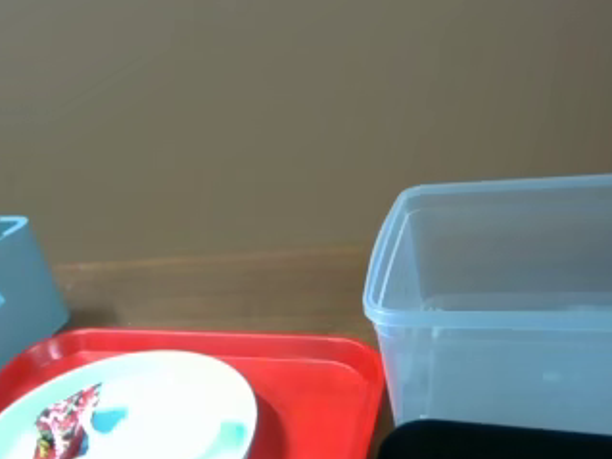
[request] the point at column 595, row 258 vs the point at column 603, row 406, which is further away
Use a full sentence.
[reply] Depth comparison of the point at column 595, row 258 and the point at column 603, row 406: the farther is the point at column 595, row 258.
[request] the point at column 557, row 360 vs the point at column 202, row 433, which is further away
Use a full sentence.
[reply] Depth comparison of the point at column 557, row 360 and the point at column 202, row 433: the farther is the point at column 202, row 433.
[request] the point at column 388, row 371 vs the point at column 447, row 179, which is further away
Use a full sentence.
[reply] Depth comparison of the point at column 388, row 371 and the point at column 447, row 179: the farther is the point at column 447, row 179.
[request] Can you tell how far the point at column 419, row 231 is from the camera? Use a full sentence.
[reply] The point at column 419, row 231 has a depth from the camera of 44.3 cm.
